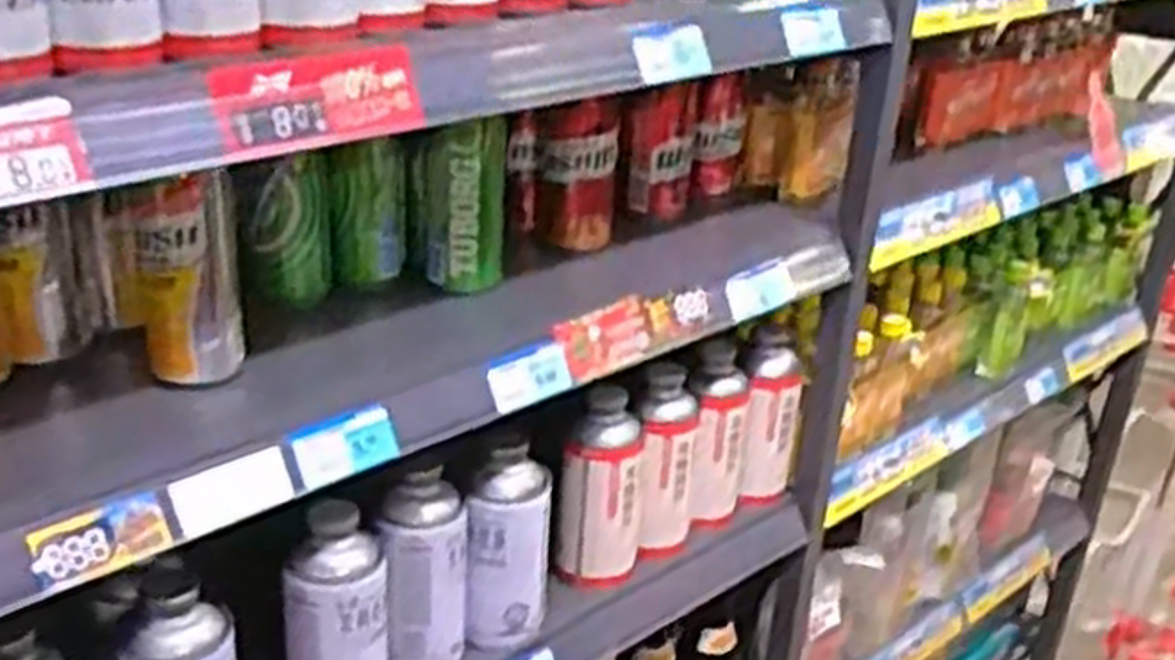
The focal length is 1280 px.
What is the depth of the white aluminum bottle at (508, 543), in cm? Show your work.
Edge pixels: (508, 436), (508, 649)
Physical span ≈ 18.1 cm
Span in the image = 649 - 436 = 213 px
Distance = focal length × physical span / span in the image = 1280 × 18.1 / 213 = 108.8 cm
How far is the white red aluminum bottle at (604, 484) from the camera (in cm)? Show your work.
Edge pixels: (604, 383), (594, 586)
Physical span ≈ 18.7 cm
Span in the image = √((604 - 594)² + (586 - 383)²) = 203 px
Distance = focal length × physical span / span in the image = 1280 × 18.7 / 203 = 117.9 cm
